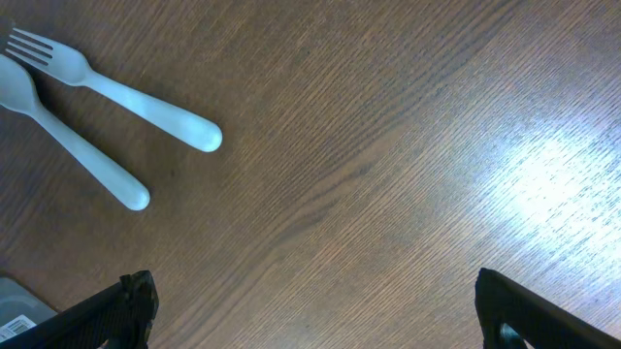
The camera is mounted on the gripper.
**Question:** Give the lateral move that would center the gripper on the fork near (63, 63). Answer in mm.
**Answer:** 176 left

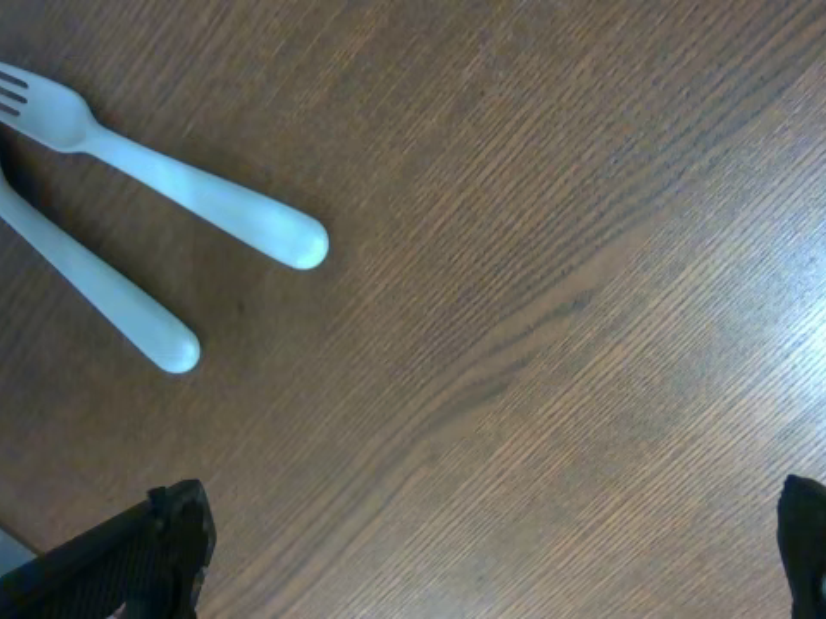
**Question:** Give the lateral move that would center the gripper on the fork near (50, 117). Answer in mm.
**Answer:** 174 left

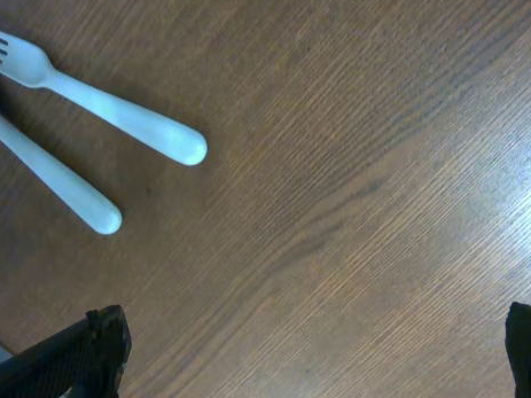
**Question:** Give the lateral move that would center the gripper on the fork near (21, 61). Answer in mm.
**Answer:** 175 left

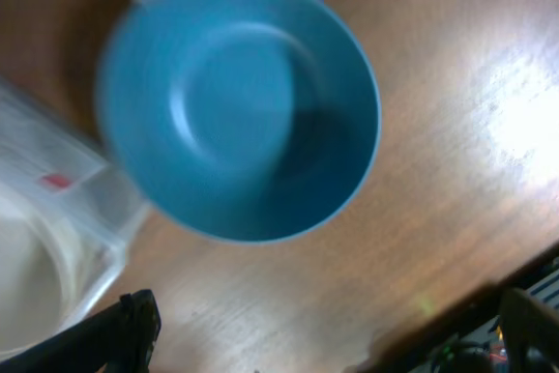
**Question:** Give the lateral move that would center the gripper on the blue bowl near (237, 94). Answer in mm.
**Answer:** 66 left

